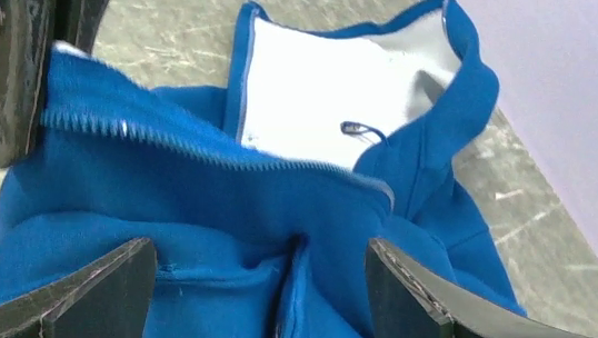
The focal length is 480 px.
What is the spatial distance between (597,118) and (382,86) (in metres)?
0.26

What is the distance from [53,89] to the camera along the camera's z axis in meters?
0.12

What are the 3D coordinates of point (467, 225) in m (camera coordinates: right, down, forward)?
(0.182, 0.061, 0.528)

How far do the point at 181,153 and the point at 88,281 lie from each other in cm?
4.9

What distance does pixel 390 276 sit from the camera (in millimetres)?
115

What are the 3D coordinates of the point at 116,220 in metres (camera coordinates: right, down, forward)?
(-0.057, 0.016, 0.148)

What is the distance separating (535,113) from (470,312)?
2.117 ft

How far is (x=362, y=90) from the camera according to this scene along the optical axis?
1.903ft

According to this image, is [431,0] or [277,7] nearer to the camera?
[431,0]

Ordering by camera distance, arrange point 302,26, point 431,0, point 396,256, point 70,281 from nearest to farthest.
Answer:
point 70,281 → point 396,256 → point 431,0 → point 302,26

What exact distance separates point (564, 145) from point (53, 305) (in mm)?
665

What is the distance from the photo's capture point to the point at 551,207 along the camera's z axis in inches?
24.53

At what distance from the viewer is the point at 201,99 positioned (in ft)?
1.64

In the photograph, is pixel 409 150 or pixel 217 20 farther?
pixel 217 20

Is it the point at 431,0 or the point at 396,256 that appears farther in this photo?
the point at 431,0

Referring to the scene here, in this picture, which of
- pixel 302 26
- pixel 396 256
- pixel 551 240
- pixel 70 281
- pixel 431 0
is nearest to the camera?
pixel 70 281

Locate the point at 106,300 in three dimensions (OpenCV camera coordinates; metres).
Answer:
(-0.043, 0.029, 0.104)

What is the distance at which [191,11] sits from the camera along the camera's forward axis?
60.7 centimetres

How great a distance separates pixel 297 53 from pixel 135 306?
50.7 centimetres

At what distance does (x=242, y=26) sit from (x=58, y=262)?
491mm

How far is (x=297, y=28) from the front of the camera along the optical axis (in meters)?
0.65

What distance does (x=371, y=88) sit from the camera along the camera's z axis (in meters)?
0.58

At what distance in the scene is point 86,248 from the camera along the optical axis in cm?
14.1
